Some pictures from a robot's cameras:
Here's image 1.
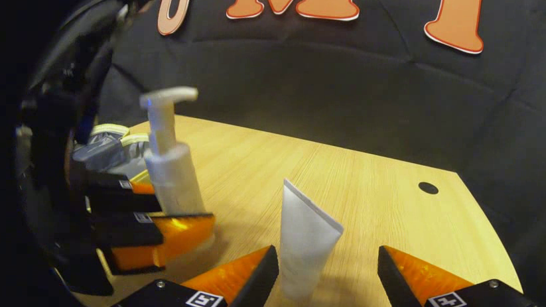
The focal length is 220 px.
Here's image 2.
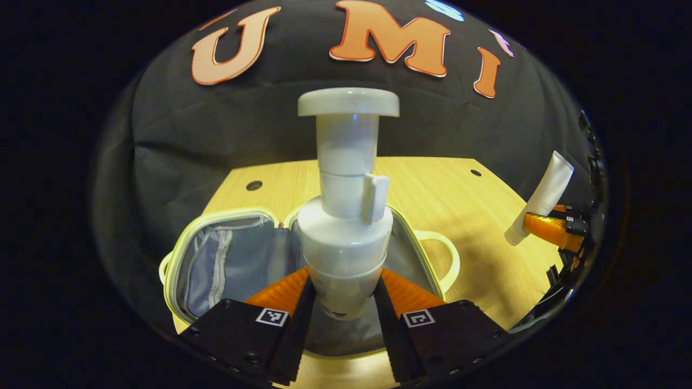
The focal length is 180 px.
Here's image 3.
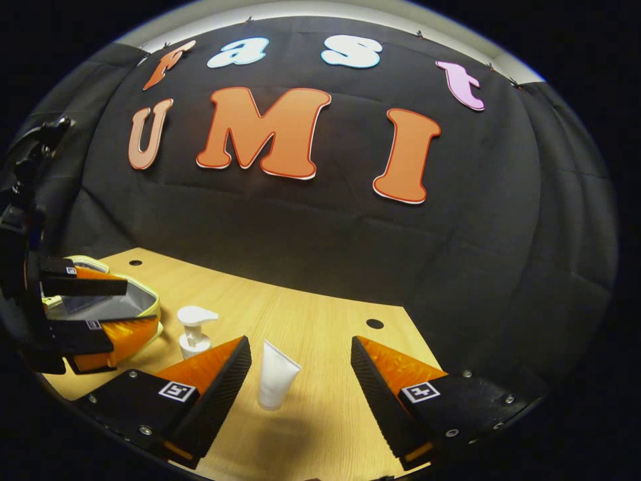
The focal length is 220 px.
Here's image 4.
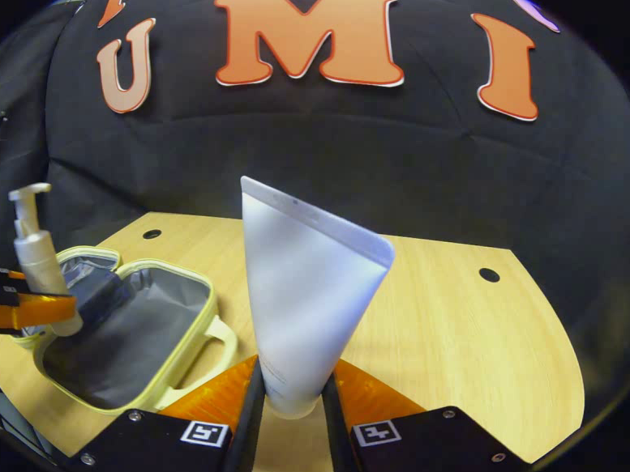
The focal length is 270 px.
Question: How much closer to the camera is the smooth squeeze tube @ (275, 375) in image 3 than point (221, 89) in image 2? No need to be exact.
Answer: 143 mm

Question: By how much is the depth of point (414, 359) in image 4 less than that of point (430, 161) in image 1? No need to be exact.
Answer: 152 mm

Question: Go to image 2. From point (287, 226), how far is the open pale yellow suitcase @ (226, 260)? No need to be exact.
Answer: 148 mm

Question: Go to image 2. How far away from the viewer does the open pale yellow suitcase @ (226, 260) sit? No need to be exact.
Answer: 250 mm

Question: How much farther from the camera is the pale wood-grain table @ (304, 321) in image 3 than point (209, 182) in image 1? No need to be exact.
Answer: 92 mm

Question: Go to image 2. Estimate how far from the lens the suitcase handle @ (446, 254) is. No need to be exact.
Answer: 311 mm

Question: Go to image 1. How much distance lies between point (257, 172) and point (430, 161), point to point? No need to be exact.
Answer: 451 mm

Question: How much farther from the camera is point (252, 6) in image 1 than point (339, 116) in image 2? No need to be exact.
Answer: 370 mm

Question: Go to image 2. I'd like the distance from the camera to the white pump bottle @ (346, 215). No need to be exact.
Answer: 82 mm

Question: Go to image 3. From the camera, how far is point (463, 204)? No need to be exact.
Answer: 533 mm

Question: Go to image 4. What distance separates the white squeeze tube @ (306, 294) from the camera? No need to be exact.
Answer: 72 mm

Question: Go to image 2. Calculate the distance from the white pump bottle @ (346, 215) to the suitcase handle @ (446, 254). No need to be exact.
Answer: 342 mm

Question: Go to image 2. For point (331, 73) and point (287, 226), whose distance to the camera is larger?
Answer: point (331, 73)

